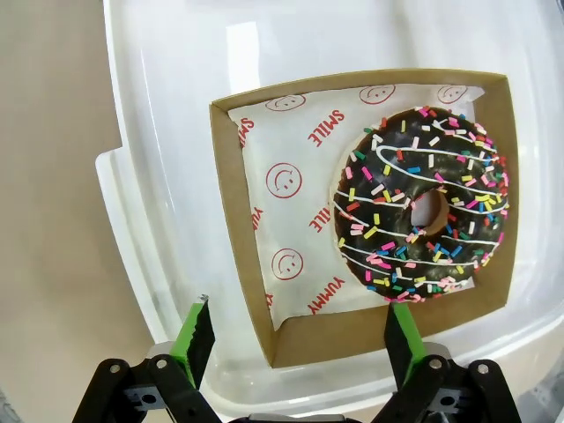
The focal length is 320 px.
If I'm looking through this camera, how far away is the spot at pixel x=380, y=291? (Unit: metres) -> 0.145 metres
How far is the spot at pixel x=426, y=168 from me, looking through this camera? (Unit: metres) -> 0.122 metres
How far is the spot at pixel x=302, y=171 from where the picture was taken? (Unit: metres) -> 0.157 metres
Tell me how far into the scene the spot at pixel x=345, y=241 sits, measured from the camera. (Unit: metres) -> 0.137 metres
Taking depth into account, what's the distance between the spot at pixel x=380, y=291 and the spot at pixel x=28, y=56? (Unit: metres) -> 0.251 metres
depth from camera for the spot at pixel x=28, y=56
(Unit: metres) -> 0.138 metres
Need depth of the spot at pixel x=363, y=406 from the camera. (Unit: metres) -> 0.180 metres
